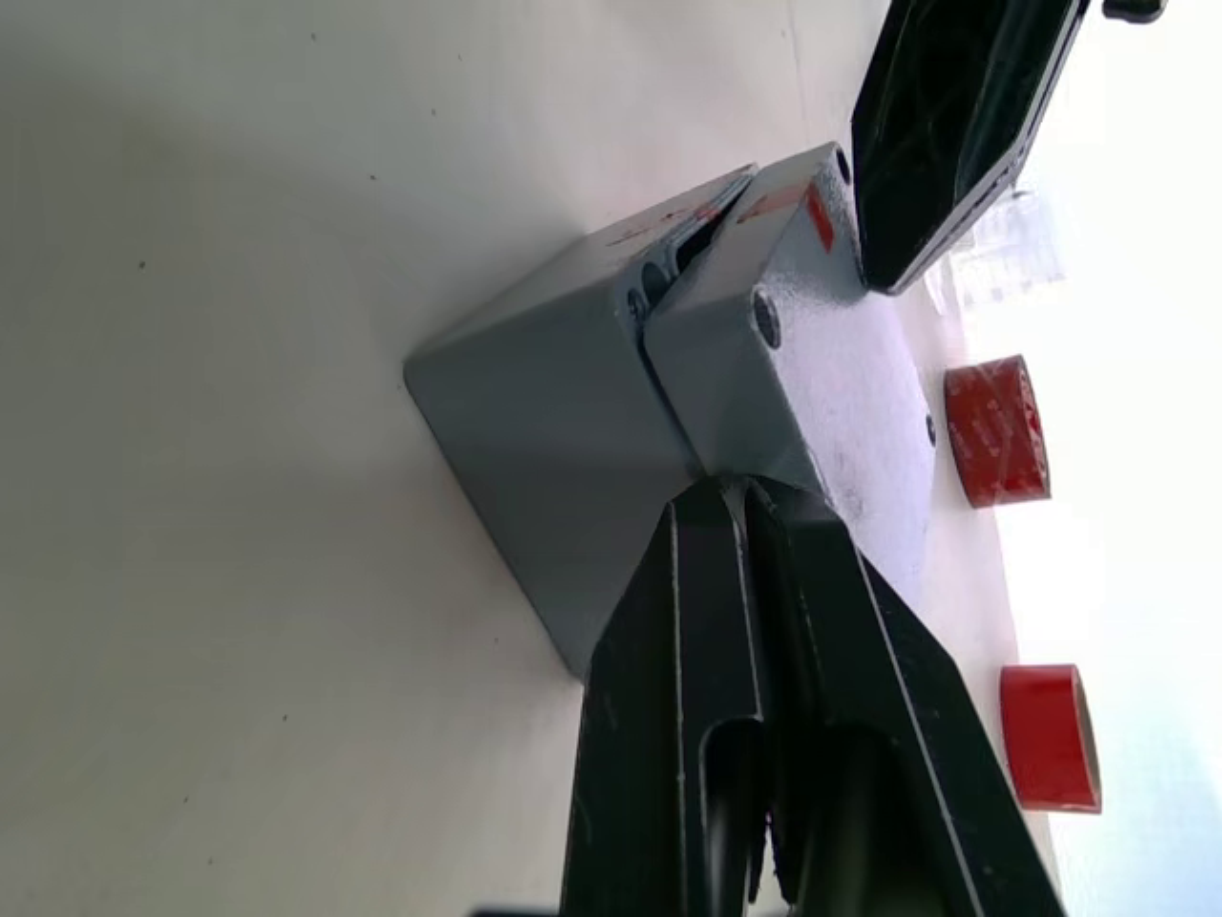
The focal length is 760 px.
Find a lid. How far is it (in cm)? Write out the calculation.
Location: (961, 77)
Edge pixels: (860, 95), (1022, 161)
Span in the image = √((1022 - 860)² + (161 - 95)²) = 175 px
True span ≈ 2.8 cm
Distance = focal length · true span / span in the image = 760 · 2.8 / 175 = 12.2 cm
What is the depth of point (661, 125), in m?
0.213
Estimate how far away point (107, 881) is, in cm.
7.7
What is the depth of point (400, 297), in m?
0.120
